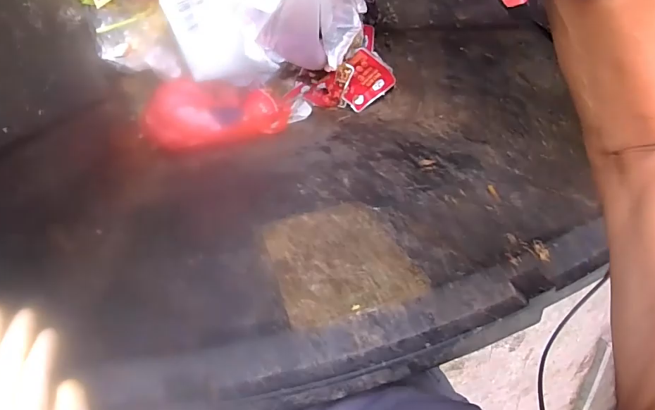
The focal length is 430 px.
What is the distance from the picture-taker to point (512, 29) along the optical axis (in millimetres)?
530

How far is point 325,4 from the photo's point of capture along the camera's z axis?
0.69 metres

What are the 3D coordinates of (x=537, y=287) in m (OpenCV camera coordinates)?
(0.202, 0.076, 0.369)

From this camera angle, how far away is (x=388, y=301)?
37.2 cm

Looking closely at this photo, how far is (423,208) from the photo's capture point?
0.51 metres

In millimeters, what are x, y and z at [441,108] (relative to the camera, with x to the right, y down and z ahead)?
(234, -185, 829)

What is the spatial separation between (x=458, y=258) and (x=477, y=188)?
15.7 cm

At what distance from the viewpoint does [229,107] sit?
2.960 feet

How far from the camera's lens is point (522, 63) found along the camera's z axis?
541 mm

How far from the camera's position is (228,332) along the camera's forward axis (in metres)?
0.35

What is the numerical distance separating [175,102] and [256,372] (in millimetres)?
665

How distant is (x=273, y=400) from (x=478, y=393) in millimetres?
1878

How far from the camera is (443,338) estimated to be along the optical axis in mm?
341

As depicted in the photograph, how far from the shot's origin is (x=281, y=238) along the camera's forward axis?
1.584ft

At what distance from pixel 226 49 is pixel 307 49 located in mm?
158

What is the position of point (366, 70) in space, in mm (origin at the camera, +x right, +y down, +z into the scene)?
(98, -301, 951)

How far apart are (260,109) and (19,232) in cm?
67.2
